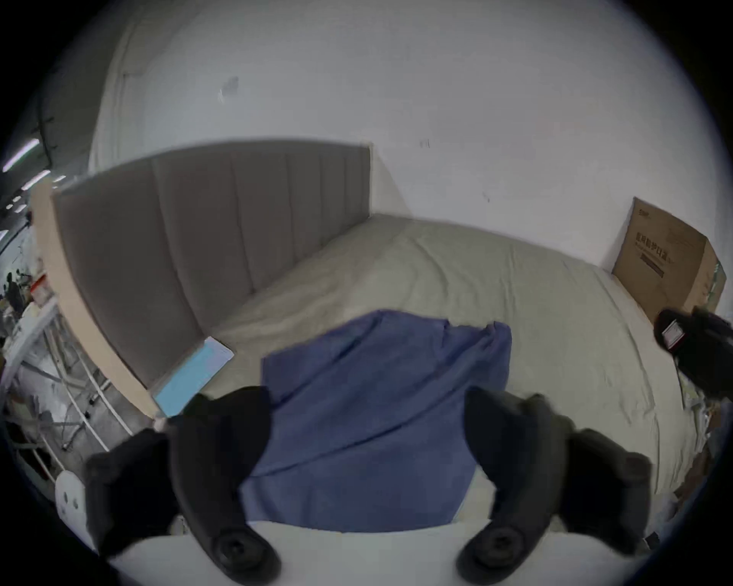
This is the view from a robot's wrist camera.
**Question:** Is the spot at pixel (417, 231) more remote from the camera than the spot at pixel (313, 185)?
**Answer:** Yes.

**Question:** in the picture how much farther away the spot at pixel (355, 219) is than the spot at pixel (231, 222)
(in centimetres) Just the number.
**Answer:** 54.6

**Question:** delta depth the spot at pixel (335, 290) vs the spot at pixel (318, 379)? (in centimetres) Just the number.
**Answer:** 20.5

